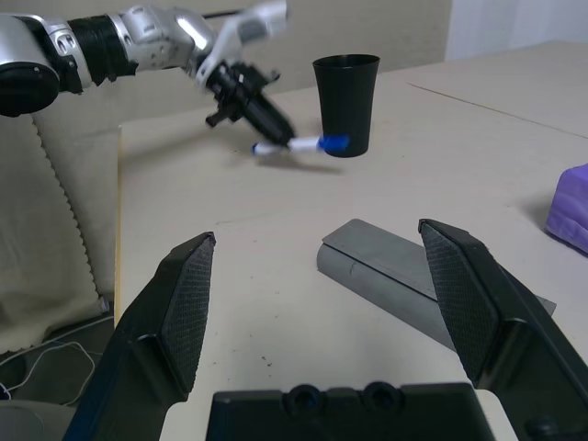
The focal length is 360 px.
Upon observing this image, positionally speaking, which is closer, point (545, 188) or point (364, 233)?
point (364, 233)

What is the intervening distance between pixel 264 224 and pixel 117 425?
31.2 centimetres

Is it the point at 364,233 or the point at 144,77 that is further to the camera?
the point at 144,77

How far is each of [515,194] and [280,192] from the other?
0.256 m

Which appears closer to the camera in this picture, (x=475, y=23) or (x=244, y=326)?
(x=244, y=326)

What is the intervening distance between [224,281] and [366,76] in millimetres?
283

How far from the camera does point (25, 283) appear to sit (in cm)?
109.6

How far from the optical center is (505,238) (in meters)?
0.323

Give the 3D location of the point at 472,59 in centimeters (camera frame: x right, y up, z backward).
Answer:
(45.0, 39.6, -87.9)

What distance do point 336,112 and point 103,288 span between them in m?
1.133

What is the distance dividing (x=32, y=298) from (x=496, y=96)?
1.364 m

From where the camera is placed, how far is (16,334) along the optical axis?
1.138 meters

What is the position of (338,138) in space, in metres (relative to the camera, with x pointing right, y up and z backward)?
(0.063, 0.106, -0.466)

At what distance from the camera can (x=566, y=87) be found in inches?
25.09

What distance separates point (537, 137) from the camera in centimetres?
48.4

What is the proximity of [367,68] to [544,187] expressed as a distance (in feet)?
0.766

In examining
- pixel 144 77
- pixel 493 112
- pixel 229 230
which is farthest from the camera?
pixel 144 77

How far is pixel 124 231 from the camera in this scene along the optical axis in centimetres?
39.0

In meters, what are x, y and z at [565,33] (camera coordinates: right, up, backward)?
(0.751, 0.509, -0.975)

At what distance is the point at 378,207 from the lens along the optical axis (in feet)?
1.267

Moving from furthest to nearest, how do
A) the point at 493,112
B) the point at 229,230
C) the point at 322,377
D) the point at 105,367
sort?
the point at 493,112, the point at 229,230, the point at 322,377, the point at 105,367

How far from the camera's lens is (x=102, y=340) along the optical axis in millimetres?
1195

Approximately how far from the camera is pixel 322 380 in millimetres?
228
